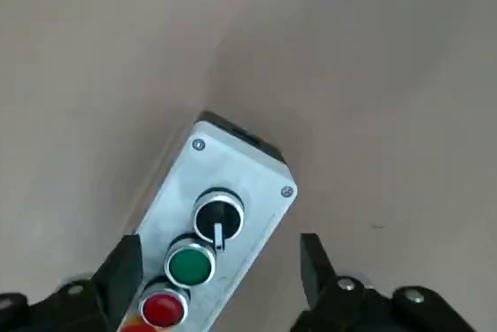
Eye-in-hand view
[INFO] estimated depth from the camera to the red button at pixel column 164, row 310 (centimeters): 19.5
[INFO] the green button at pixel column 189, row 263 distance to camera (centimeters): 18.9
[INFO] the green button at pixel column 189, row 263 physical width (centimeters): 2.3
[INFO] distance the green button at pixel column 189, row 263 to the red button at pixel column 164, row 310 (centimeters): 3.4
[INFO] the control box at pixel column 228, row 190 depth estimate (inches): 7.6
